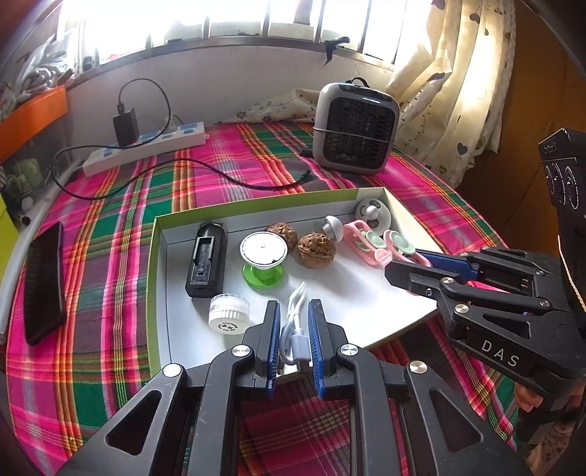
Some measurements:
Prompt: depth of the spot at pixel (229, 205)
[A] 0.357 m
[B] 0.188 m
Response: B

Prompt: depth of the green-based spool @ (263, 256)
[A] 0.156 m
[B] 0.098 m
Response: A

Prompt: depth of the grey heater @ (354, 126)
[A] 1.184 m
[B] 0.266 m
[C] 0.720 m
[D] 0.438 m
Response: B

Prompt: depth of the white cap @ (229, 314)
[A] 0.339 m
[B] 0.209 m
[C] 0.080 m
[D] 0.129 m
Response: D

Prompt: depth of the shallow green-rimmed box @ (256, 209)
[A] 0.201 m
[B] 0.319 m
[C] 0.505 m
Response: A

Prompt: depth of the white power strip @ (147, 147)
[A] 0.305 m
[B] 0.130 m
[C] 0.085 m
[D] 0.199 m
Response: A

